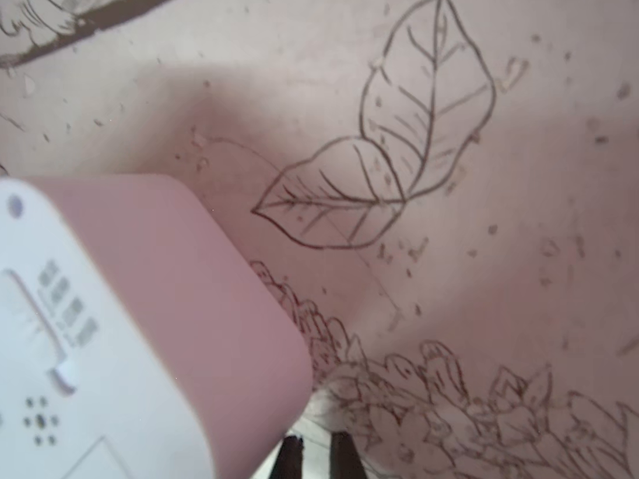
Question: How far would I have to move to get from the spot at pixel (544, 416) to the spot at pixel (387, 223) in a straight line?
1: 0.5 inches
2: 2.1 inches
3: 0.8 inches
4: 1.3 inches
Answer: 2

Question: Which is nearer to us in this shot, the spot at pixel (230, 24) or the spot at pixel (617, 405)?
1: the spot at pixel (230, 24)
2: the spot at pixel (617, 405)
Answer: 2

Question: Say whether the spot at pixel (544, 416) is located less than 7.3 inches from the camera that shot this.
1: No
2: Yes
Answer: 2

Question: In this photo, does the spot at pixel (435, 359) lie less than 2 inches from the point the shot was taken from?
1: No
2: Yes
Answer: 1

